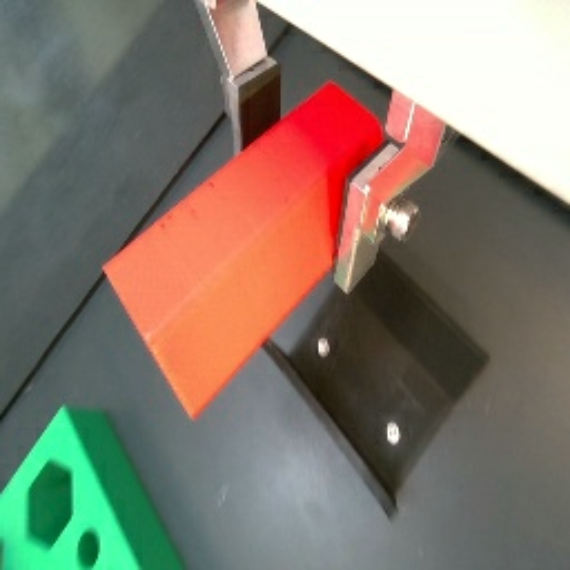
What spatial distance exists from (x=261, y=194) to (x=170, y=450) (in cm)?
27.1

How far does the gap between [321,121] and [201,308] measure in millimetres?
76

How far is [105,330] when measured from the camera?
1.260 ft

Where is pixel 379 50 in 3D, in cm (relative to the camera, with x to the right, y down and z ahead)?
(2.2, -3.9, 7.5)

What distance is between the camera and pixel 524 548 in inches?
9.46

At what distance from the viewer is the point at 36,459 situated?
31.1cm

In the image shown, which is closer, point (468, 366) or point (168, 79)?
point (468, 366)

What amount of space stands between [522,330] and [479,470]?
0.290 feet

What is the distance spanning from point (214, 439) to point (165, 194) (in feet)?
0.708

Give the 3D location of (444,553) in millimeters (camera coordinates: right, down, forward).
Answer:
(121, 146, 252)

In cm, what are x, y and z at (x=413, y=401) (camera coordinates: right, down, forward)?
(10.7, 6.8, 27.5)

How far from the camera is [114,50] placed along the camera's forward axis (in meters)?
0.351

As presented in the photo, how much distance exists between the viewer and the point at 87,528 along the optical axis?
11.10 inches

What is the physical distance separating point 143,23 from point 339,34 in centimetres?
34.9

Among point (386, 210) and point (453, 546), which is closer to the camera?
point (386, 210)

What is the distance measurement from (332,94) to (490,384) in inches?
8.72

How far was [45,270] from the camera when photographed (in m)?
0.375

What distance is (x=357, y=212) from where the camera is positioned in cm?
11.6

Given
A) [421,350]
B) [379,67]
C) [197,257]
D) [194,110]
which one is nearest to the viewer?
[379,67]

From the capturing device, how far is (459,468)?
262 millimetres

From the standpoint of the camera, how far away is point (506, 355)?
27.0 centimetres

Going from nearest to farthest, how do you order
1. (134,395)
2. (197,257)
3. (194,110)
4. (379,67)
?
(379,67)
(197,257)
(134,395)
(194,110)

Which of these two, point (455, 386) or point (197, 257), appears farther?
point (455, 386)
